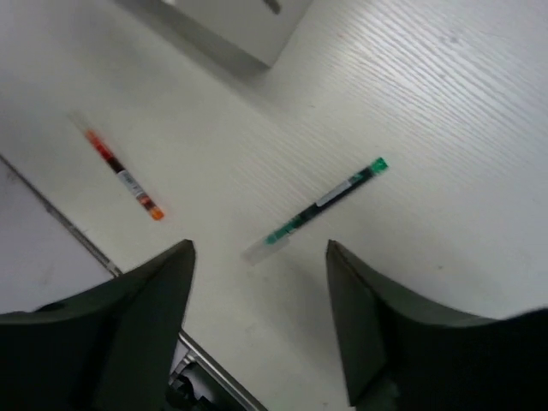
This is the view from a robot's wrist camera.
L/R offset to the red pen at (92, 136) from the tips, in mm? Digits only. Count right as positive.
-176
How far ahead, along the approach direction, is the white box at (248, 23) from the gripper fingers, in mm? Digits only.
127
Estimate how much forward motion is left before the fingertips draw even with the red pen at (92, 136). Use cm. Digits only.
18.3
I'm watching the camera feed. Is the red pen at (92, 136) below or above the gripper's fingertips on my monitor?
above
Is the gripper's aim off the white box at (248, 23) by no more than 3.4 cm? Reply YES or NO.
NO
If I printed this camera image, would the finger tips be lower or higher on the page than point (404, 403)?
higher
